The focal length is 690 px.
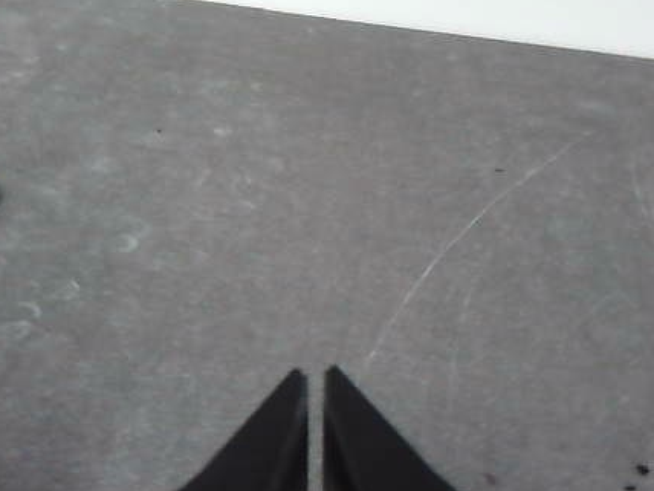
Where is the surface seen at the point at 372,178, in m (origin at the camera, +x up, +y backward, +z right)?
(0.042, -0.430, 0.028)

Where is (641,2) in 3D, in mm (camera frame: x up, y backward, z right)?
(235, -668, 303)

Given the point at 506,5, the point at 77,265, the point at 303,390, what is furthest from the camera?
the point at 506,5

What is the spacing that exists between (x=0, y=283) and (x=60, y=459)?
10.3cm

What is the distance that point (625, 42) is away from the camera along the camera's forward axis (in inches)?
27.24

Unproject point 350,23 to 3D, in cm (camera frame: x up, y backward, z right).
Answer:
(22.1, -68.2, 2.4)

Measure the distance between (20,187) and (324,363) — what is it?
0.198 metres

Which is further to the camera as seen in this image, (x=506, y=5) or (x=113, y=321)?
(x=506, y=5)

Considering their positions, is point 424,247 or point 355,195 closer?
point 424,247

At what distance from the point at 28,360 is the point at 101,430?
0.155 feet

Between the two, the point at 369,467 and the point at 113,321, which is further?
the point at 113,321

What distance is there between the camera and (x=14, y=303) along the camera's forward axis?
296 millimetres

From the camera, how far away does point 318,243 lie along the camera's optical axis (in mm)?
364

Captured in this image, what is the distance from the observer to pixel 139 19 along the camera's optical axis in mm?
609

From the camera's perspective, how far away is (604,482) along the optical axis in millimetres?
263

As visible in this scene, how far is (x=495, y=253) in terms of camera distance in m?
0.380

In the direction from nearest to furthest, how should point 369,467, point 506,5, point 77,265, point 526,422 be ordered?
point 369,467, point 526,422, point 77,265, point 506,5

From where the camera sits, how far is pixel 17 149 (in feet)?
1.309

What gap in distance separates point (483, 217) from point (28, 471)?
278 mm

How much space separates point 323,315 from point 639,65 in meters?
0.534

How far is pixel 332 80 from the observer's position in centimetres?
55.4

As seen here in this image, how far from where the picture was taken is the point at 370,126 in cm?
49.2

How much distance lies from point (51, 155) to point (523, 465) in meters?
0.303
